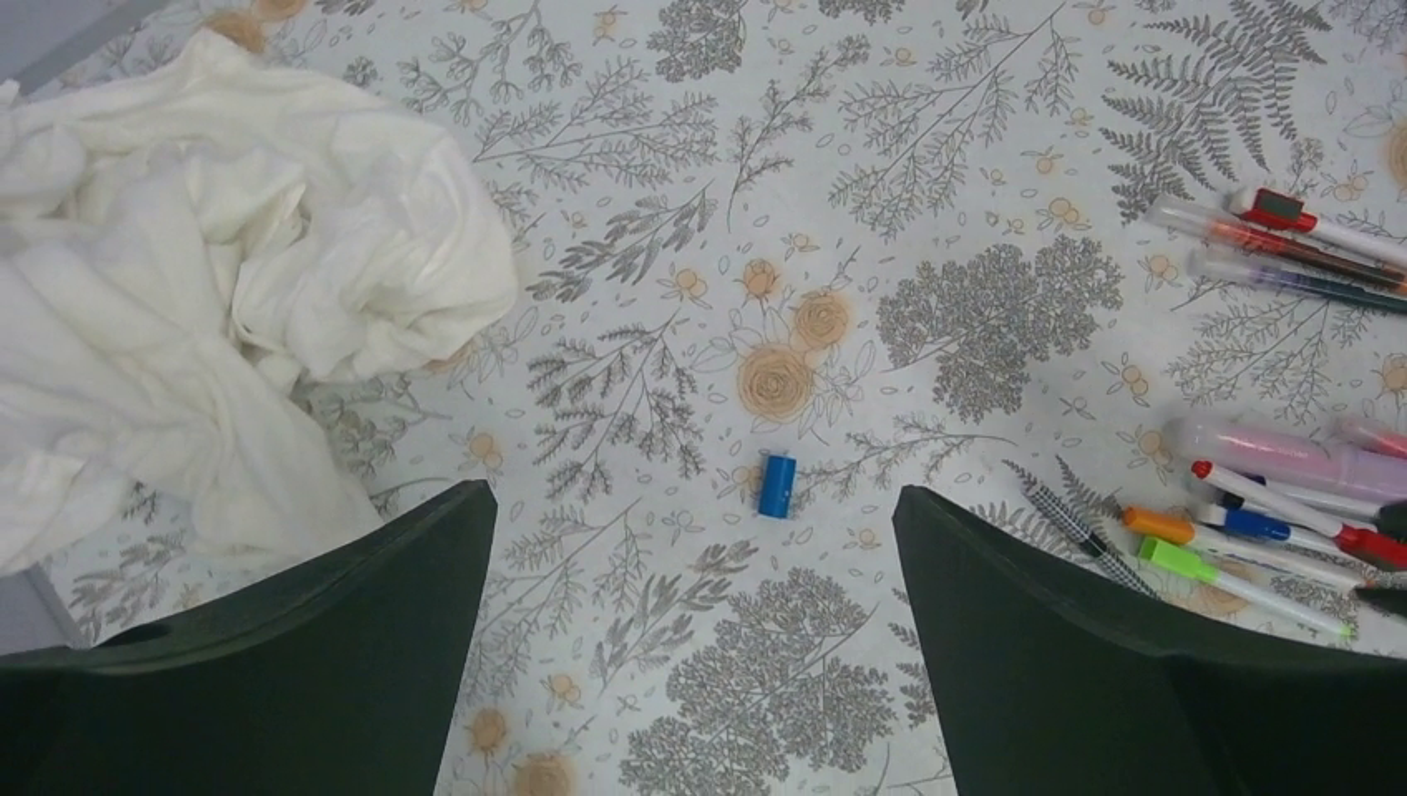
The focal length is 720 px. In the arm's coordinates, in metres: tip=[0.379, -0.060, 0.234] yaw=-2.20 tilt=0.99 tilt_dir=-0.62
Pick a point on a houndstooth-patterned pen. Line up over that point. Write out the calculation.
Houndstooth-patterned pen: at (1057, 513)
Going straight down, the gripper lands at: (706, 490)
Offset right in the picture ≈ 0.178 m
Offset up in the picture ≈ -0.010 m
Picture right, in the arm's axes = (cos(yaw), sin(yaw)) = (cos(-2.20), sin(-2.20)) = (-0.589, -0.808)
Picture up, in the arm's axes = (-sin(yaw), cos(yaw)) = (0.808, -0.589)
Move = offset right × picture right + offset up × picture up = 0.178 × (-0.589, -0.808) + (-0.010) × (0.808, -0.589) = (-0.113, -0.138) m
Target = tip + move = (0.379, -0.060) + (-0.113, -0.138) = (0.266, -0.198) m
Length of the move = √((-0.113)² + (-0.138)²) = 0.178 m
Lined up to begin with (within 0.02 m)? 0.178 ≥ 0.02, so no
